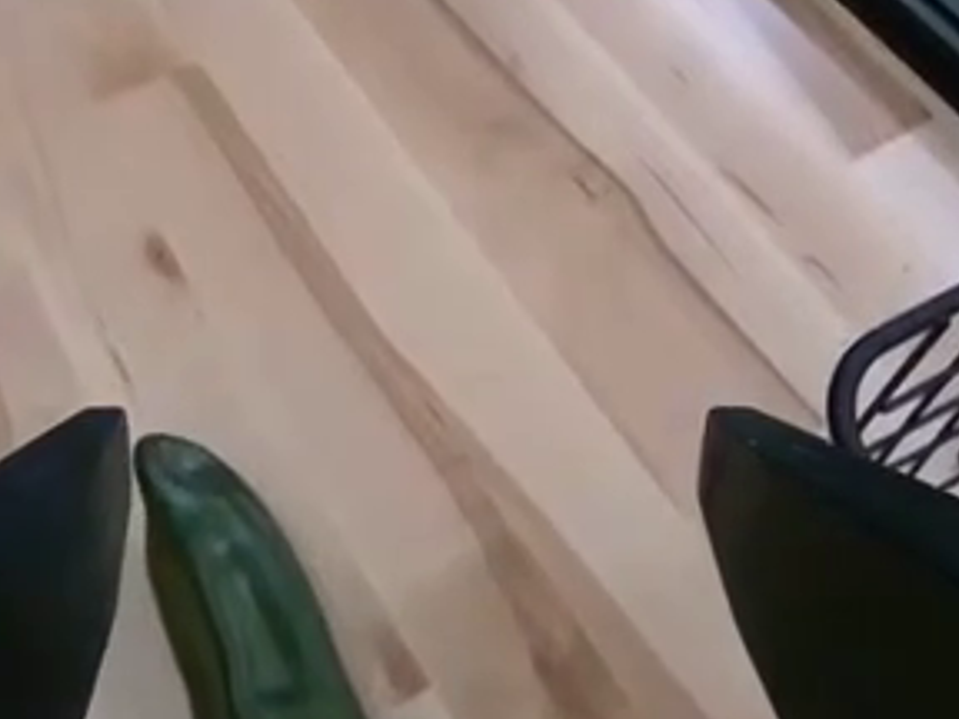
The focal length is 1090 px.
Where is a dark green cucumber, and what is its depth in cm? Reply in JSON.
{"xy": [264, 670], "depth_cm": 25.5}
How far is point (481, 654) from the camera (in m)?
0.29
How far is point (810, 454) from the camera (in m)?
0.09
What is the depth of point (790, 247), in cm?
35.9
